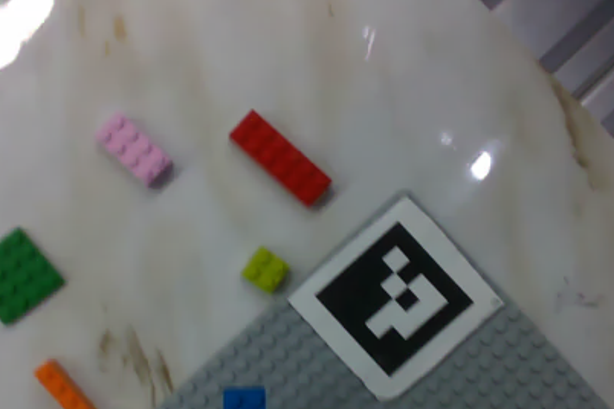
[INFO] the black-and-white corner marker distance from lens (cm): 30.7
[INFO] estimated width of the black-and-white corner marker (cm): 7.1
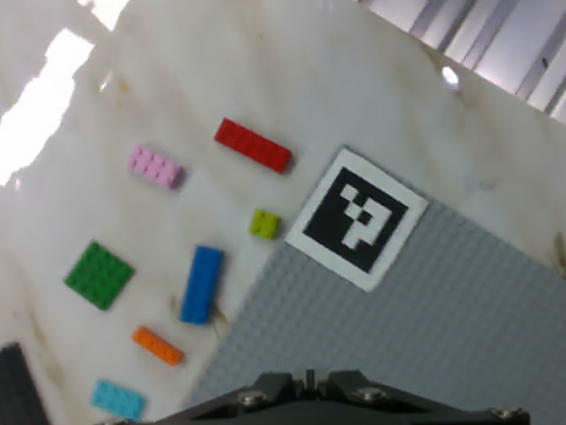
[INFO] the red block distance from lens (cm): 39.5
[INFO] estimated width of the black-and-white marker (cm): 6.6
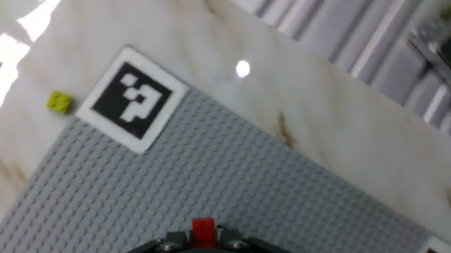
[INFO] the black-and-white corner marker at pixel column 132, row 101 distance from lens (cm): 30.0
